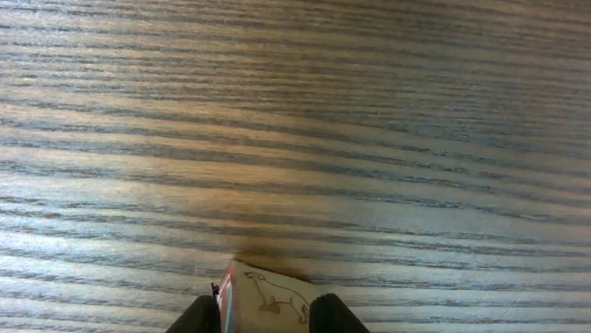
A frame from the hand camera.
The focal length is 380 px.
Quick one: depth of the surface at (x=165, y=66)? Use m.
0.094 meters

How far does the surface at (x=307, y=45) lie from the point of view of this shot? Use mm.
100 millimeters

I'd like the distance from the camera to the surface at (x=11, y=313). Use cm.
10.6 centimeters

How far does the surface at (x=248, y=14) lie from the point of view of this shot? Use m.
0.095 meters

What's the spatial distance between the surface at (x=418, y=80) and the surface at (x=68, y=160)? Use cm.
9.9 centimeters

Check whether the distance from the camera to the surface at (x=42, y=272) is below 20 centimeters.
yes

